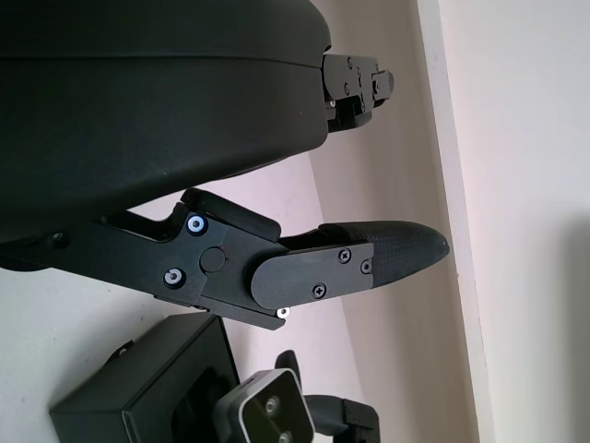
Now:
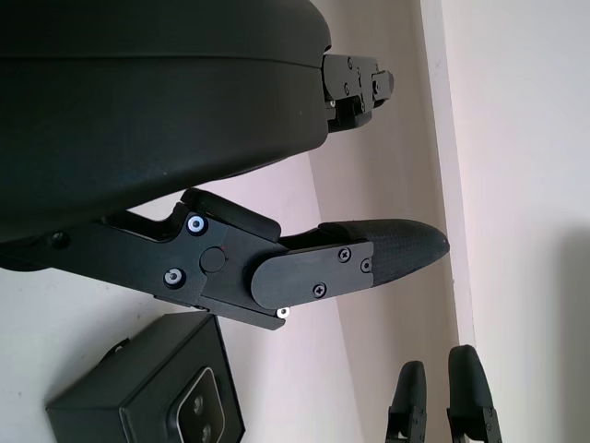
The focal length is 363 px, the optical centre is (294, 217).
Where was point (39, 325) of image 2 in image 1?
[40, 328]
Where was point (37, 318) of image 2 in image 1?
[38, 322]
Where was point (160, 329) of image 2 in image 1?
[164, 330]
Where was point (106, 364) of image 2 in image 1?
[110, 367]
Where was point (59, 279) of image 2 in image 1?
[60, 281]
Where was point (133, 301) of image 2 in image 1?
[136, 303]
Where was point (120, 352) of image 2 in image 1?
[124, 354]
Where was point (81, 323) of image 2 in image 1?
[84, 326]
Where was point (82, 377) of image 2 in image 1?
[86, 380]
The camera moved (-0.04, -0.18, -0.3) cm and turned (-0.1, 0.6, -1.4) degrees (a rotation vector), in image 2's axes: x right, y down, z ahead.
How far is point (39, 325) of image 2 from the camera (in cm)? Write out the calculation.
In image 1: (40, 328)
Lens distortion: small
With the camera's turn undone = (40, 328) rotated by (0.1, -0.6, 1.4) degrees = (32, 322)
Parallax in x = 32 - 39 = -7 px, too small to triangulate
Depth by eye ≈ 13.5 cm
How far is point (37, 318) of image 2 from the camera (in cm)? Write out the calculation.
In image 1: (38, 322)
Lens distortion: small
With the camera's turn undone = (38, 322) rotated by (0.1, -0.6, 1.4) degrees = (30, 316)
Parallax in x = 30 - 37 = -7 px, too small to triangulate
Depth by eye ≈ 13.5 cm
